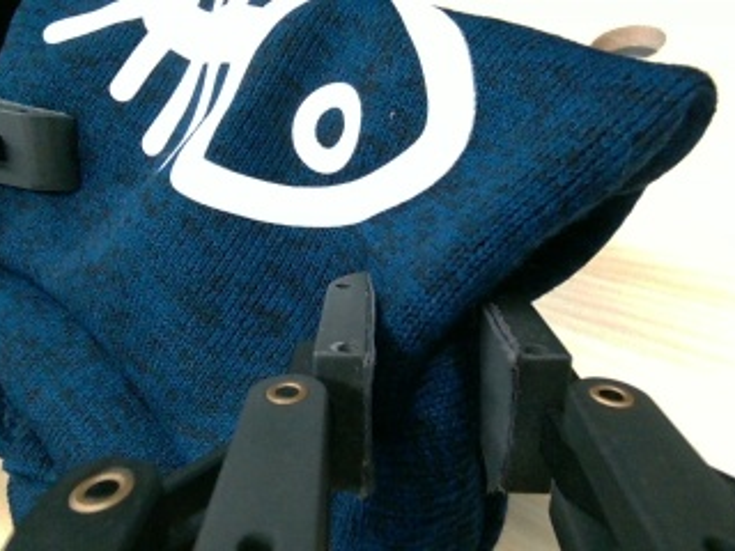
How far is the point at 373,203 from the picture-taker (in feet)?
0.355

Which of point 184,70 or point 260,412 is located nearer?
point 260,412

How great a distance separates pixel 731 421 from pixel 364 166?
0.182 meters

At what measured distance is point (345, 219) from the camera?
4.48 inches

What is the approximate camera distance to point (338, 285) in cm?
9.6

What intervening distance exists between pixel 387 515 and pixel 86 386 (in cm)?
10.9

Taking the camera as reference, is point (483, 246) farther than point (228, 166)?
No

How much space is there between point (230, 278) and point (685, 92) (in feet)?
0.345

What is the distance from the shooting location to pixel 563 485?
71mm

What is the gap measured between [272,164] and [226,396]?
0.062 metres

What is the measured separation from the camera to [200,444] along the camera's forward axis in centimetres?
13.3

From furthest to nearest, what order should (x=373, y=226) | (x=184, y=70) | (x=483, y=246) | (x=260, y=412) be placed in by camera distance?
1. (x=184, y=70)
2. (x=373, y=226)
3. (x=483, y=246)
4. (x=260, y=412)

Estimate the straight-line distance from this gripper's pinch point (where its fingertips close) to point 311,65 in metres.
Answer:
0.066

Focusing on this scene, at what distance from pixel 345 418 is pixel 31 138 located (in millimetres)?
141

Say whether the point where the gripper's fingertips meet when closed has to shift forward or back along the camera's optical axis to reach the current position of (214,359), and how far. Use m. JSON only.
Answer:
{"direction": "forward", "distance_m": 0.021}

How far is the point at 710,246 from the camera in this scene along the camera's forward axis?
0.238 meters

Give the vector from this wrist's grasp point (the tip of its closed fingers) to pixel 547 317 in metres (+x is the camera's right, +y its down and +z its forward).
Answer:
(0.080, 0.015, 0.134)

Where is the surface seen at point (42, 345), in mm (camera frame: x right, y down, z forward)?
(-107, 23, 164)

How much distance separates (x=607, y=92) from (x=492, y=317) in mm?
41

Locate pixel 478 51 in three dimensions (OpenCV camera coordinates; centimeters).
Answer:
(2.1, -4.3, 9.4)

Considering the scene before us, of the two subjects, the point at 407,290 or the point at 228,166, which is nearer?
the point at 407,290

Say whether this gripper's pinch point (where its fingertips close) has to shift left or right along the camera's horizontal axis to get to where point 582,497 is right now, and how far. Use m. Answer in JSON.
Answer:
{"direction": "right", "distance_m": 0.019}

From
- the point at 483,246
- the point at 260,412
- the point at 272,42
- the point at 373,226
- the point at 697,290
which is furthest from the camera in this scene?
the point at 697,290

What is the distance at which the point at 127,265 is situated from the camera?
5.97 inches

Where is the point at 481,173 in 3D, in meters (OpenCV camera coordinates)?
(0.020, -0.018, 0.089)

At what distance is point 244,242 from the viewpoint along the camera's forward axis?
0.428 feet

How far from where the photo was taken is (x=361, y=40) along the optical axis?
119 millimetres
